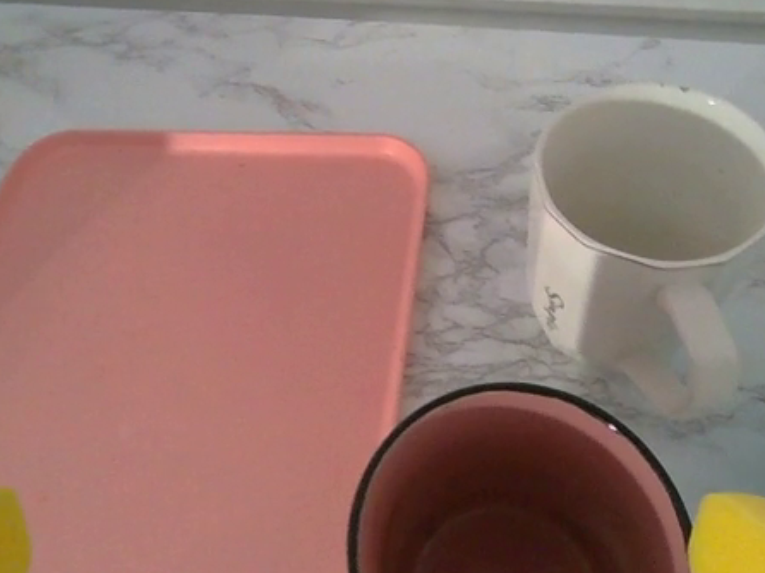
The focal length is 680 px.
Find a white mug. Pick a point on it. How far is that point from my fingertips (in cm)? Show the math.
Where the fingertips would meet: at (358, 525), depth ≈ 9.3 cm
White mug: at (657, 182), depth ≈ 27.0 cm
Ahead = object depth - fingertip depth = 27.0 - 9.3 = 17.7 cm
Right of the fingertips ≈ 12.1 cm
Down from the fingertips ≈ -6.9 cm
Total distance = √(ahead² + right² + down²) = √(17.7² + 12.1² + (-6.9)²) = 22.5 cm
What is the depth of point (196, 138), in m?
0.42
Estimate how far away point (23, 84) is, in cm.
50.0
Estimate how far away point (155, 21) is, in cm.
52.0
